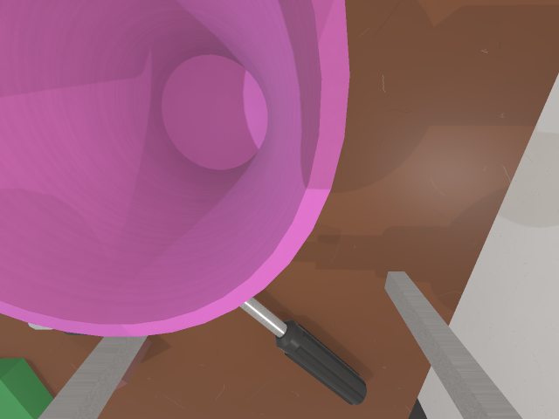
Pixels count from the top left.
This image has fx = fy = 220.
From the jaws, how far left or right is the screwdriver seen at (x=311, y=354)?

1.8 cm right.

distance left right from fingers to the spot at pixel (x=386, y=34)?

4.1 cm right.

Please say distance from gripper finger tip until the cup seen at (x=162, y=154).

About 7.1 cm.

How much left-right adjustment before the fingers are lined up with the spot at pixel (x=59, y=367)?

16.4 cm left.

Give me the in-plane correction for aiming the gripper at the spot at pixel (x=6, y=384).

18.7 cm left; 10.4 cm down.

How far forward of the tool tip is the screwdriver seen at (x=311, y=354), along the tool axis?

About 1.2 cm.

